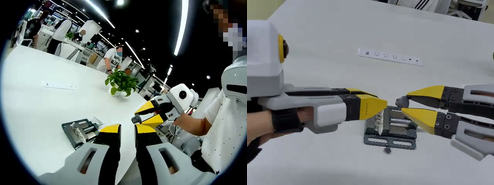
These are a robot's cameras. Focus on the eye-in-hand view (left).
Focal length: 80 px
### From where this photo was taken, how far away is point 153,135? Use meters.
0.077

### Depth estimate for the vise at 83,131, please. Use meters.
0.249

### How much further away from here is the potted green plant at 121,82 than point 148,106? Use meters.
0.649

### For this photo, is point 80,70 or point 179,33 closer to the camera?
point 80,70

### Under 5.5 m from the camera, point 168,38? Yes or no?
yes

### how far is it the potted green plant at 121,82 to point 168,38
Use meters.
2.727

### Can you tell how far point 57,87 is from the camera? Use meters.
0.368

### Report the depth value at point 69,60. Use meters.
0.837

